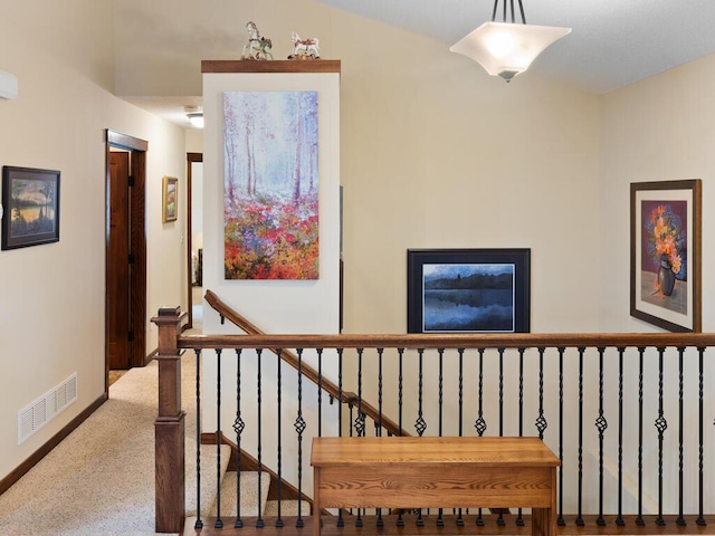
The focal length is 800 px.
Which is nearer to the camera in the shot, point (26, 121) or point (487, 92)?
point (26, 121)

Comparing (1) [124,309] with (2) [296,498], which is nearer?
(2) [296,498]

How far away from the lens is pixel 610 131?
5.84m

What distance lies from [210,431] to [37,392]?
1.03 m

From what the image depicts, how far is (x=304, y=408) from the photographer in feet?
16.1

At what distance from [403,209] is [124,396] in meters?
2.52

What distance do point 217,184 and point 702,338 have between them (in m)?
2.78

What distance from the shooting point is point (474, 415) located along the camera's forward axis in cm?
618

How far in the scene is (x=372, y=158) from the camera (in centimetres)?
601

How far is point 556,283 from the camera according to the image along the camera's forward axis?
6.12m

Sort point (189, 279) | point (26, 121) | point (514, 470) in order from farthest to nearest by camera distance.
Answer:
point (189, 279) > point (26, 121) > point (514, 470)

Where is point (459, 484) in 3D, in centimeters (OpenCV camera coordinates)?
(39, 82, 305)

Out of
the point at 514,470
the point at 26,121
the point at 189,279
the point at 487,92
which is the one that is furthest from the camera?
the point at 189,279

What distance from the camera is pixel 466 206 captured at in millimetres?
6070

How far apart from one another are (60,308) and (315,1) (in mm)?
2845

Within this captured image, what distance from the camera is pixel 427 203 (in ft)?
19.9

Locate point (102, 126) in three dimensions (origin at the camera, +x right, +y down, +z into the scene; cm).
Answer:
(-180, -100, 564)

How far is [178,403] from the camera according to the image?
3412 mm

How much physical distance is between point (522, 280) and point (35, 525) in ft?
12.6

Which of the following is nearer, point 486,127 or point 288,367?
point 288,367

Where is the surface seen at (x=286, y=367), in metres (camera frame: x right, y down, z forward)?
(-0.43, 0.61, 4.85)

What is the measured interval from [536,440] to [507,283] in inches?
114

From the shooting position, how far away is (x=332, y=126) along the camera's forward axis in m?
4.76
